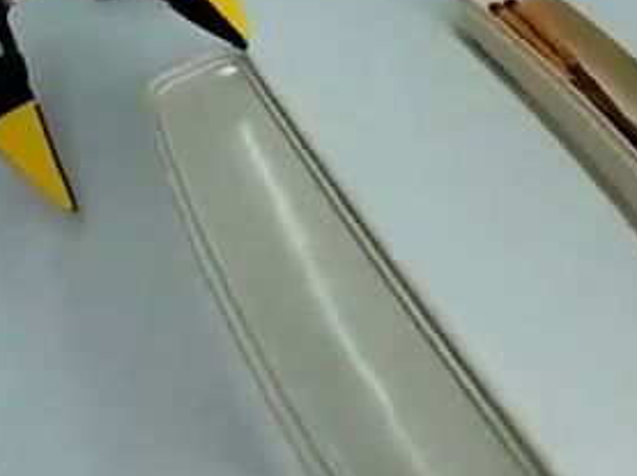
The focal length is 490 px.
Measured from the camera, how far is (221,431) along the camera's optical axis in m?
0.139

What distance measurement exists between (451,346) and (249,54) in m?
0.177

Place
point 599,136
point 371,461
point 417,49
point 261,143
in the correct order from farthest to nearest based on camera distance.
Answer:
point 417,49 → point 261,143 → point 599,136 → point 371,461

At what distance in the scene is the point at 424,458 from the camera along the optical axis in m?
0.126

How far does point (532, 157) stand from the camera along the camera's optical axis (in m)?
0.181

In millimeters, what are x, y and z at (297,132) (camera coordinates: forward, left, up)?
(202, 9, 44)

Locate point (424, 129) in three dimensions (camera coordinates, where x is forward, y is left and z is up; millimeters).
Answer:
(194, -42, 45)

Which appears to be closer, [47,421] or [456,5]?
[47,421]

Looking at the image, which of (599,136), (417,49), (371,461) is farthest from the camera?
(417,49)

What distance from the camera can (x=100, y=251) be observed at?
0.182 meters

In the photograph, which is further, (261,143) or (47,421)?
(261,143)

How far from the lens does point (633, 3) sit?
25.0cm

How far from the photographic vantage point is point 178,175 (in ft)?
0.645

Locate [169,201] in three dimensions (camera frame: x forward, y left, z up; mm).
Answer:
(190, 61, 15)

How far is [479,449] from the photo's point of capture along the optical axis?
12.5 centimetres

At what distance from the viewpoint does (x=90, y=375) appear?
0.154 m

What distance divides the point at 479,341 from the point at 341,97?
12.3 cm

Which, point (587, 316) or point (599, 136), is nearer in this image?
point (587, 316)

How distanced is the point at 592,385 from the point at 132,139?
21.4 centimetres

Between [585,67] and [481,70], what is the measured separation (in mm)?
51

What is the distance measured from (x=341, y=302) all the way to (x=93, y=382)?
0.302ft

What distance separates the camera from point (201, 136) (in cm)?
20.8

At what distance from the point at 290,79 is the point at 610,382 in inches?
7.28
